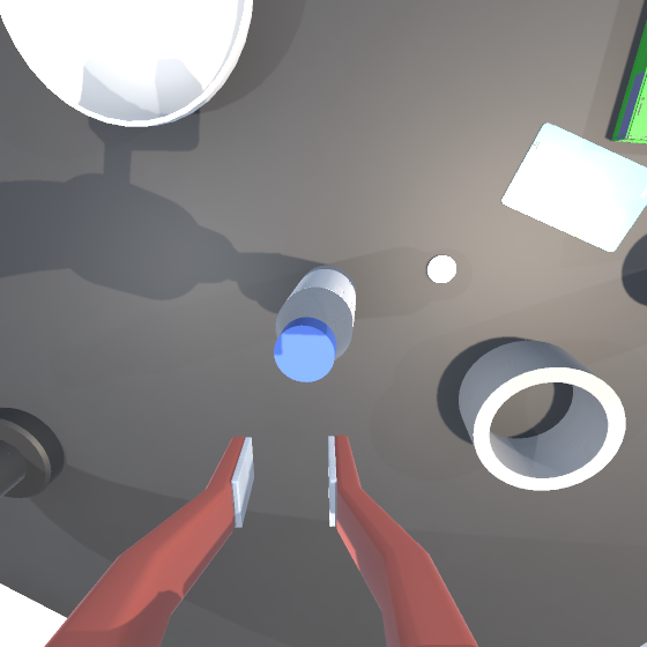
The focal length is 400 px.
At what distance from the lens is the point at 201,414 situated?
35.3 cm

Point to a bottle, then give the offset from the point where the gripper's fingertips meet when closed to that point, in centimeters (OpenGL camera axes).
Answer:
(315, 324), offset (0.6, 4.0, -7.5)

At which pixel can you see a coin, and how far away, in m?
[441,268], 0.288 m

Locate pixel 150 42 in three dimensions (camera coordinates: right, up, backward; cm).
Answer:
(-11.3, 18.4, -26.0)

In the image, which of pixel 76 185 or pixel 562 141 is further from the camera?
pixel 76 185

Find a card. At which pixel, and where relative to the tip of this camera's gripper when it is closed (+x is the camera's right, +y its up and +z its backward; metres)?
[579,187], offset (0.179, 0.130, -0.144)

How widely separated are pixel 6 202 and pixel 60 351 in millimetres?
126

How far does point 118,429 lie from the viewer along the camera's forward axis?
36.8cm

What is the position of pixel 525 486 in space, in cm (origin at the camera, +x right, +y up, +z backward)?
(14.5, -11.8, -28.6)

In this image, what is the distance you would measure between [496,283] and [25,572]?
0.574 m

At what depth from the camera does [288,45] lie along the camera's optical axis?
0.256 metres

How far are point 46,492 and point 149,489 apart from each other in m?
0.113

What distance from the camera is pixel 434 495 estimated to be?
1.162ft

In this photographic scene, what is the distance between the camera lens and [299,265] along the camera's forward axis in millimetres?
301

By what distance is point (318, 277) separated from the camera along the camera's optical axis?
256 millimetres

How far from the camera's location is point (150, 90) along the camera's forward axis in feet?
0.866

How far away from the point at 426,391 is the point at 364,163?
18.1 cm

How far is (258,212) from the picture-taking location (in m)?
0.291

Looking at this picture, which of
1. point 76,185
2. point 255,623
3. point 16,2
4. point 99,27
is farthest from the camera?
point 255,623

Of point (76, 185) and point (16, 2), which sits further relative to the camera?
point (76, 185)
